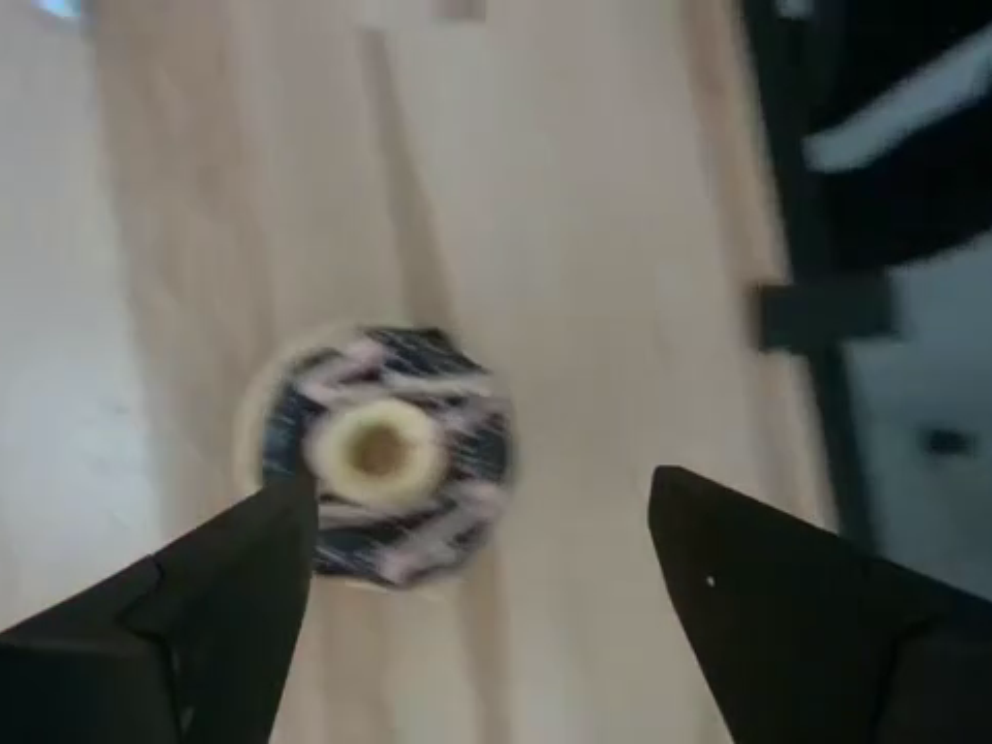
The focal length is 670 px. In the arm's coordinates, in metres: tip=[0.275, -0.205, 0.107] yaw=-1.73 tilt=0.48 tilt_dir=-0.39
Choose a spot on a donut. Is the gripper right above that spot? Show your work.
Donut: at (375, 412)
Going straight down, the gripper lands at: (430, 479)
Offset right in the picture: about -0.016 m
Offset up in the picture: about 0.020 m
Picture right, in the arm's axes = (cos(yaw), sin(yaw)) = (cos(-1.73), sin(-1.73)) = (-0.159, -0.987)
Picture up, in the arm's axes = (-sin(yaw), cos(yaw)) = (0.987, -0.159)
Move = offset right * picture right + offset up * picture up = -0.016 * (-0.159, -0.987) + 0.020 * (0.987, -0.159) = (0.022, 0.013) m
New position = tip + move = (0.275, -0.205) + (0.022, 0.013) = (0.297, -0.192) m
Distance to move = sqrt(0.022^2 + 0.013^2) = 0.026 m
Lined up (within 0.02 m)? 0.026 >= 0.02, so no
